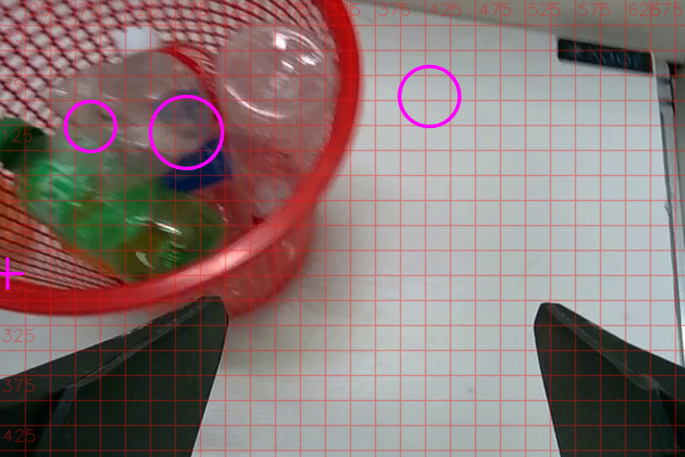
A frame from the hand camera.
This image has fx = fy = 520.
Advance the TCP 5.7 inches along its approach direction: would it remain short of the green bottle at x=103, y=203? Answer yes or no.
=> No.
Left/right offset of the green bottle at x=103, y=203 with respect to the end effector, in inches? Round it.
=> Left 6 inches.
